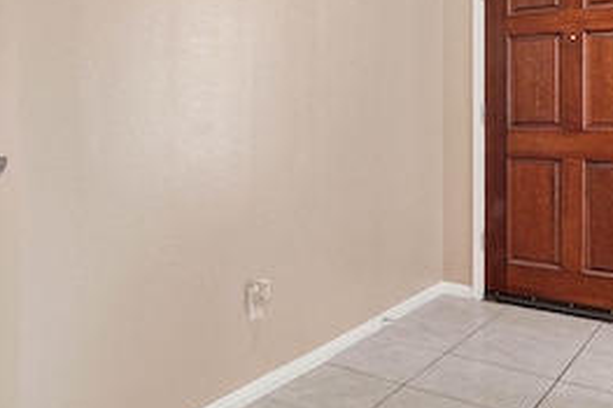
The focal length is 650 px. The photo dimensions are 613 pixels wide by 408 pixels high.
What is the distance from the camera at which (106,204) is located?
1.90 m

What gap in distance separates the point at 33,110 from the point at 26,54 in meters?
0.15

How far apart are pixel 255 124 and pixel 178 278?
27.4 inches

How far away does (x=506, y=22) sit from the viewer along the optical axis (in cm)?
408

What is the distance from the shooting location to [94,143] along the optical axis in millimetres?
1829

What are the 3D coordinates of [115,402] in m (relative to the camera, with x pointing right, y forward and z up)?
(-0.60, 2.03, -0.60)

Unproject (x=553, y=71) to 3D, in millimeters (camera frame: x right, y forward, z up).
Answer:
(1307, 4019, 771)

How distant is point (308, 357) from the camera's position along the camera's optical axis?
3.05 metres

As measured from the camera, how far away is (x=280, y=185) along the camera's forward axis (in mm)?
2766

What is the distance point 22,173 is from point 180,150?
0.71 meters

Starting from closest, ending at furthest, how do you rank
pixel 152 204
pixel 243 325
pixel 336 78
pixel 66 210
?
pixel 66 210
pixel 152 204
pixel 243 325
pixel 336 78

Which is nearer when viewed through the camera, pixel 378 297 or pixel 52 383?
pixel 52 383

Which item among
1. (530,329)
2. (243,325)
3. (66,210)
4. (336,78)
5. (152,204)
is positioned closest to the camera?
(66,210)

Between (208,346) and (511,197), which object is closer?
(208,346)

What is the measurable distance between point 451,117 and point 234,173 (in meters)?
2.17

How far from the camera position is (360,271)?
11.4 feet

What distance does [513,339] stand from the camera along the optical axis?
369 centimetres

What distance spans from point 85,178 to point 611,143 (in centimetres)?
307

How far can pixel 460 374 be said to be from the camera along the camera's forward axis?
3175 millimetres

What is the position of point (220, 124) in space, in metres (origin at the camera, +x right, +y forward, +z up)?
(-0.32, 2.37, 0.29)

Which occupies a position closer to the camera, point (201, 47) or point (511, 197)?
point (201, 47)

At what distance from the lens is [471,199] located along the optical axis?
432 centimetres

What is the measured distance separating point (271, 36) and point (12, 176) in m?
1.45
